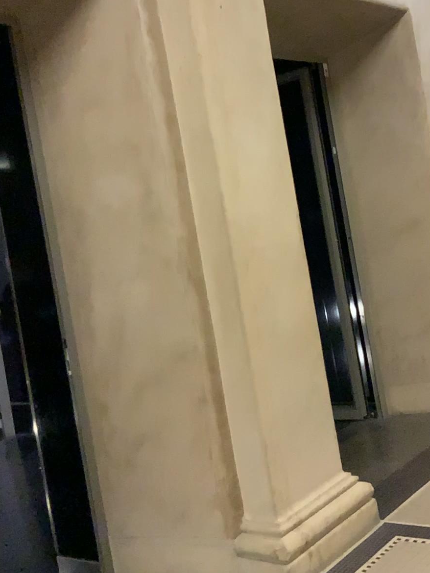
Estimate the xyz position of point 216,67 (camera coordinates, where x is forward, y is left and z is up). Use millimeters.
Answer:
(3283, -7, 932)

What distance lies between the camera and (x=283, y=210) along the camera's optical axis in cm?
353

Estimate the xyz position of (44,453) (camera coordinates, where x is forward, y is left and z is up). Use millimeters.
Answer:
(3830, 801, -781)

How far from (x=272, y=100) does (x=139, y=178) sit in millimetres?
728

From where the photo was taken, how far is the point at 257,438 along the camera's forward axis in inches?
130

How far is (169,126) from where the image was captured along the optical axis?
10.7 ft

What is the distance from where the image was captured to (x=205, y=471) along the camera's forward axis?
133 inches

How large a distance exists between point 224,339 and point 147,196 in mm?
685

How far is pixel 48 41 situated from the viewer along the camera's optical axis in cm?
341

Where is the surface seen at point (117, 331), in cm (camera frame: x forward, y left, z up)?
(347, 42, -20)

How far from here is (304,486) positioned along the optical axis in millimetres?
3518

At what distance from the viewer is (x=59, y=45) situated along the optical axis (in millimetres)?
3388

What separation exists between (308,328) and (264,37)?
4.41 feet

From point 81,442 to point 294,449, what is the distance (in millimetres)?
957

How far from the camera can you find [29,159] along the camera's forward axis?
3574mm

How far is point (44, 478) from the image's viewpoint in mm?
3830
